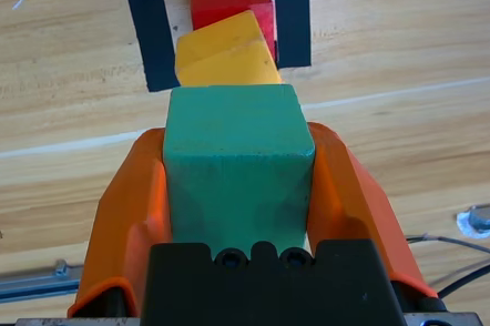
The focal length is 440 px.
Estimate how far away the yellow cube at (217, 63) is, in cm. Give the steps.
True span ≈ 3.8 cm
Opposite edges: (179, 78), (266, 45)
Span in pixels = √((266 − 179)² + (78 − 45)²) = 93 px
Distance from the camera = focal length × true span / span in pixels = 440 × 3.8 / 93 = 18.0 cm
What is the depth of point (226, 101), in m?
0.14
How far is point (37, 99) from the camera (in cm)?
27.3
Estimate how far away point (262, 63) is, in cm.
17.8
